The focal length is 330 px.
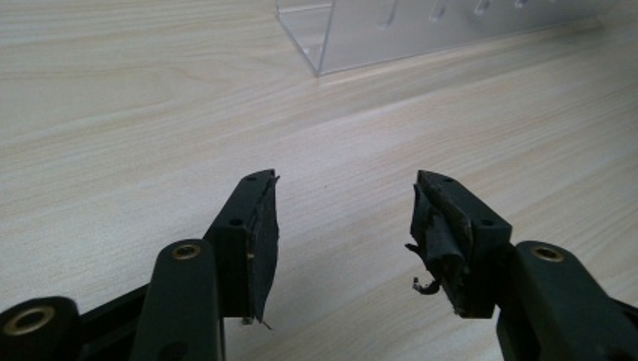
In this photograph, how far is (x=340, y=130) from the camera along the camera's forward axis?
6.92 inches

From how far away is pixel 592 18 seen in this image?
0.29 meters

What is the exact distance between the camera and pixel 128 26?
18.9 centimetres

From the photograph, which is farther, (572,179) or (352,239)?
(572,179)

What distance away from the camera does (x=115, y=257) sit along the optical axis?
12.2cm

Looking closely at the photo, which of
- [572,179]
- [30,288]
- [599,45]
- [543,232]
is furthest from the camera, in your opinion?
[599,45]

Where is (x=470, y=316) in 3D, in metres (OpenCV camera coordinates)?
(0.036, 0.032, 0.076)

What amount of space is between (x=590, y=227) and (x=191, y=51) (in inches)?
9.44

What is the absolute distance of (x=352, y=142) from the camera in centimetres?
17.3

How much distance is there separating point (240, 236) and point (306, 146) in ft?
0.33

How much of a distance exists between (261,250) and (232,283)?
10 mm

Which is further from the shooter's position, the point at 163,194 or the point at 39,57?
the point at 39,57

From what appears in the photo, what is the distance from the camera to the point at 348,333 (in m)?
0.12

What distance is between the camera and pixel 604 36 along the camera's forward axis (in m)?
0.28

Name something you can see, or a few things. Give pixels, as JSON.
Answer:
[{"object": "clear rack", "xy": [422, 29]}]

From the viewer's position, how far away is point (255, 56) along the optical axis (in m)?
0.19

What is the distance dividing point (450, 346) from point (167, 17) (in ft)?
0.76

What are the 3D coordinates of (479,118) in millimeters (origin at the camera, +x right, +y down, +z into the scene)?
(101, -38, 201)
